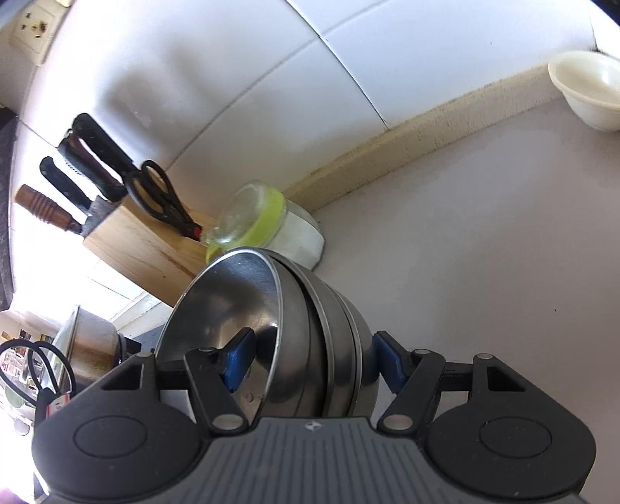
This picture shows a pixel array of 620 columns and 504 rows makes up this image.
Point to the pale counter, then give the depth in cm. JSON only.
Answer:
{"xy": [485, 252], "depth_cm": 19.4}

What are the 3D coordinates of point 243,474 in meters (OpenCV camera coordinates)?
(-0.012, 0.040, 0.040)

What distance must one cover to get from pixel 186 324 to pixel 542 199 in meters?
0.278

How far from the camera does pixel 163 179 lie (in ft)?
0.987

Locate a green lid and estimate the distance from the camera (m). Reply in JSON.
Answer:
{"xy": [267, 225], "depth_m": 0.259}

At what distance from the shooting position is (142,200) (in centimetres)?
25.3

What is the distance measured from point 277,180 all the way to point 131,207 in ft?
0.570

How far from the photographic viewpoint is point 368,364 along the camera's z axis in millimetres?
102

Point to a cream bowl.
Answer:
(589, 89)

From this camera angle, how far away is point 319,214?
353mm

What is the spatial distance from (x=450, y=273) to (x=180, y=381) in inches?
7.79

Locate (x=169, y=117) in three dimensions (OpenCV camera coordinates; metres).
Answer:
(-0.154, -0.150, 0.267)

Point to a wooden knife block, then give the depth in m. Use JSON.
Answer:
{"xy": [135, 240], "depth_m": 0.285}

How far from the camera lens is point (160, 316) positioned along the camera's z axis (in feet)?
1.768

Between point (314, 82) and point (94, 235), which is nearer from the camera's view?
point (314, 82)

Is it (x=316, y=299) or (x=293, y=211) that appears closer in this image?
(x=316, y=299)

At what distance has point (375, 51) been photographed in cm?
21.7

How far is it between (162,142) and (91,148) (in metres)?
0.088

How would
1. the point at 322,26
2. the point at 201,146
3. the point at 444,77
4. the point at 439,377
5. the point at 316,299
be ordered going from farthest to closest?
the point at 201,146 > the point at 444,77 > the point at 322,26 > the point at 316,299 > the point at 439,377

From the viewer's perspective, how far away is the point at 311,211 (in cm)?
36.1

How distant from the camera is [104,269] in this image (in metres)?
0.500
